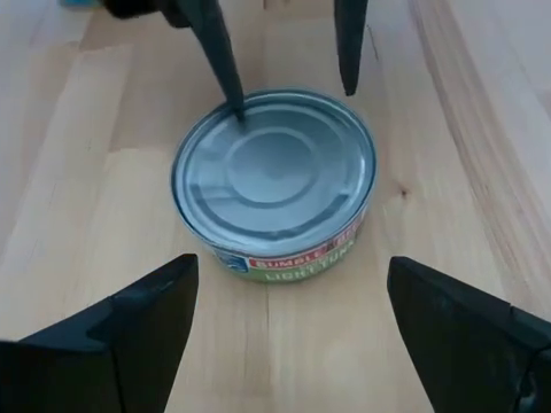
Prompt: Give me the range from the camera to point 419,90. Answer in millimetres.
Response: approx. 208 mm

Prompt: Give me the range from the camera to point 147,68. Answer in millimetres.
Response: approx. 244 mm

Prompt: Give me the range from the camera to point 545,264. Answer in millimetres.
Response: approx. 154 mm

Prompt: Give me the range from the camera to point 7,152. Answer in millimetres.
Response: approx. 221 mm

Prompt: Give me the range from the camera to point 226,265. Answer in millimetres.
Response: approx. 153 mm

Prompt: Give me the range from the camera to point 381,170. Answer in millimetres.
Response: approx. 184 mm

